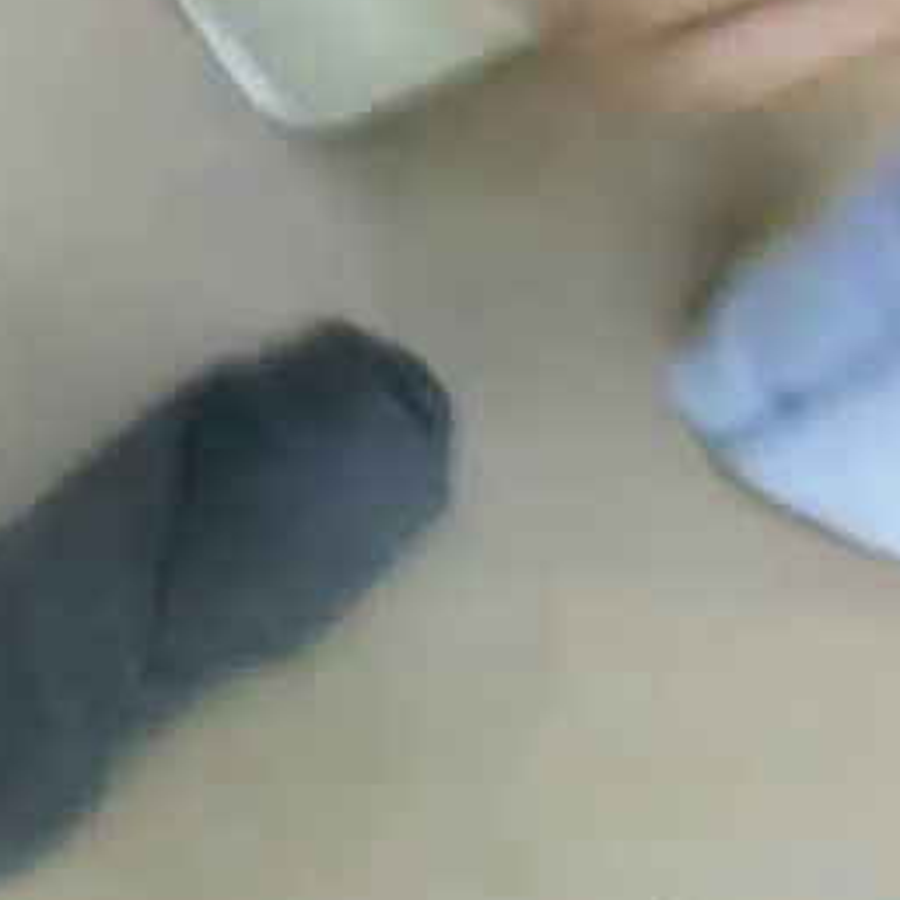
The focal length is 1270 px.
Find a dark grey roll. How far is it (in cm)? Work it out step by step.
Location: (239, 516)
Opposite edges: (53, 491), (208, 689)
Span in pixels = sqrt((208 - 53)^2 + (689 - 491)^2) = 251 px
Real span: about 6.9 cm
Distance from the camera = focal length * real span / span in pixels = 1270 * 6.9 / 251 = 34.9 cm
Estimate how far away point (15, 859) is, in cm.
34.9
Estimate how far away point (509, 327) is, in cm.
40.4
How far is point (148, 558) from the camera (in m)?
0.33
